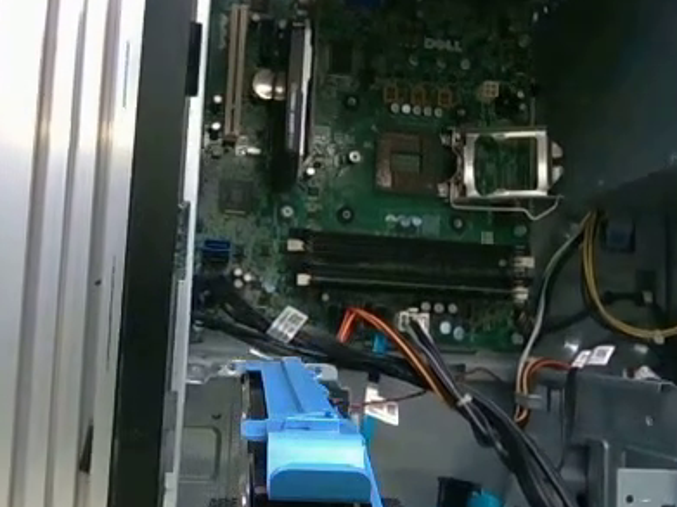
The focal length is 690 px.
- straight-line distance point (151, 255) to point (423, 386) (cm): 19.5
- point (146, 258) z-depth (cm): 26.1
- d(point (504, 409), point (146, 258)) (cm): 27.7
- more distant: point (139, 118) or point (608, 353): point (608, 353)
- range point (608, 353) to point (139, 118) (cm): 27.5
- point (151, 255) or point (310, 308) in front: point (151, 255)
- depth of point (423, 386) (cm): 39.6
